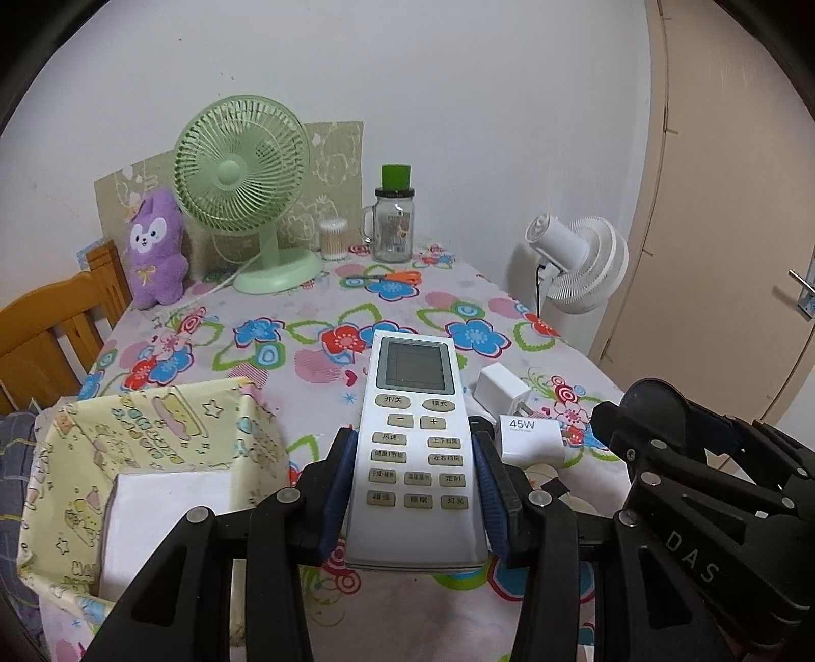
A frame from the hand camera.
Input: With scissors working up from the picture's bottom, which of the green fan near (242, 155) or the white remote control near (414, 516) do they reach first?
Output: the white remote control
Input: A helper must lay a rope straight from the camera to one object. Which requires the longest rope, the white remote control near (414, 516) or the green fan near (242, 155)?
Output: the green fan
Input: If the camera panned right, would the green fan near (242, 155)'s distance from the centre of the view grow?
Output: yes
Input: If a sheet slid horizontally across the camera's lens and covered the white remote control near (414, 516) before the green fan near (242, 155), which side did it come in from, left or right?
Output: right
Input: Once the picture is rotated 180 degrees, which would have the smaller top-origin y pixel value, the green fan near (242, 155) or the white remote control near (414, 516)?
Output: the white remote control
